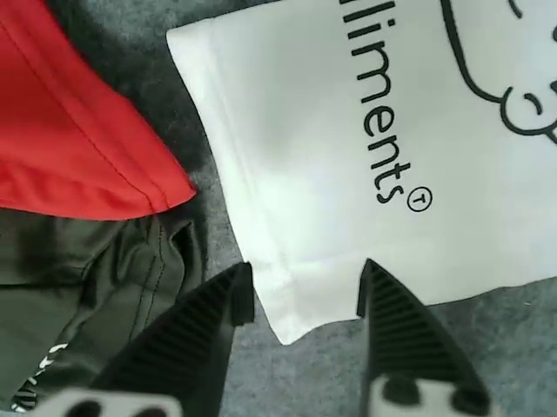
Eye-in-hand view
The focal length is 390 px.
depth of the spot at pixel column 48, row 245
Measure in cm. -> 17.2 cm.
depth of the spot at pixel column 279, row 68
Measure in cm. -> 16.2 cm.
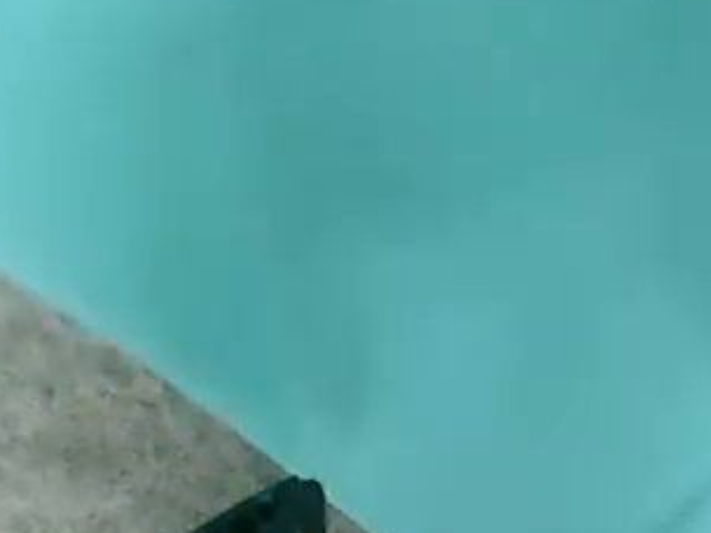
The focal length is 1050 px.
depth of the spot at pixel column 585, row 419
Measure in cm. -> 16.6 cm.
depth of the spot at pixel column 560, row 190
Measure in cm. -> 15.3 cm.
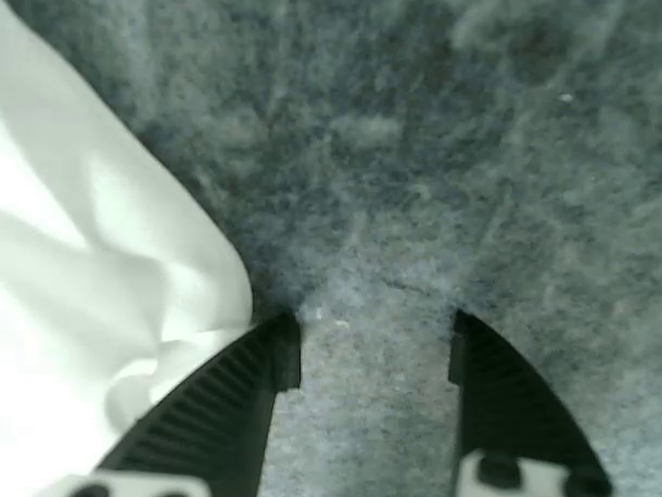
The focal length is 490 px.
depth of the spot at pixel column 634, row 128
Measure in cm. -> 8.4 cm.
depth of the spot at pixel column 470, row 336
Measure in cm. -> 11.0 cm.
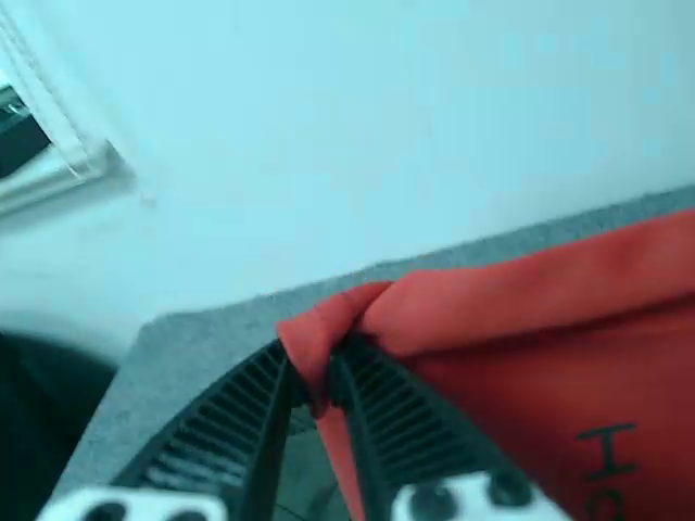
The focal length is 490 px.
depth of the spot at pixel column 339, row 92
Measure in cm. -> 52.1 cm.
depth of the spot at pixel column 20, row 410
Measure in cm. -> 60.3 cm.
